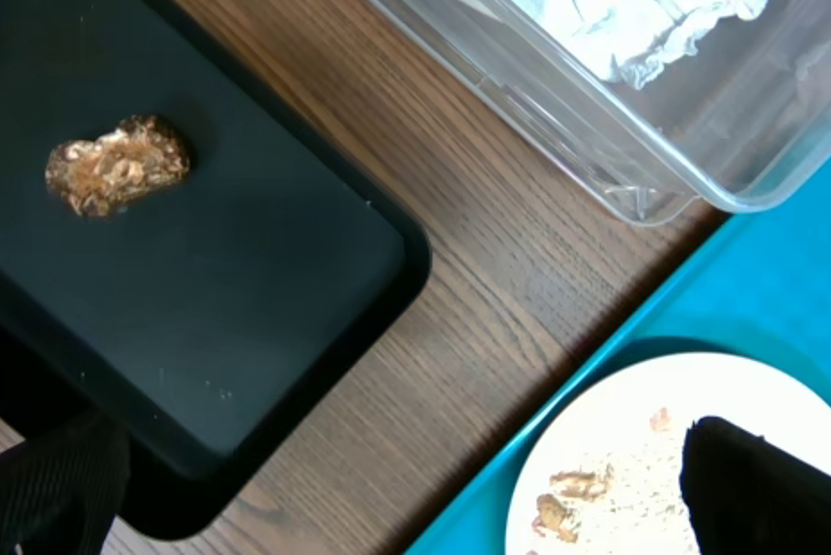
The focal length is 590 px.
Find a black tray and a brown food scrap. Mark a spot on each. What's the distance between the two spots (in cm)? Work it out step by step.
Black tray: pixel (183, 313), depth ≈ 29.6 cm
Brown food scrap: pixel (112, 169), depth ≈ 27.2 cm
Gap across the image ≈ 7.5 cm
Depth gap = 29.6 − 27.2 = 2.4 cm
Total distance = √(gap across the image² + depth gap²) = √(7.5² + 2.4²) = 7.9 cm
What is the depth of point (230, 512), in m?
0.302
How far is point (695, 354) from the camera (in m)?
0.294
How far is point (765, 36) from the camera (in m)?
0.299
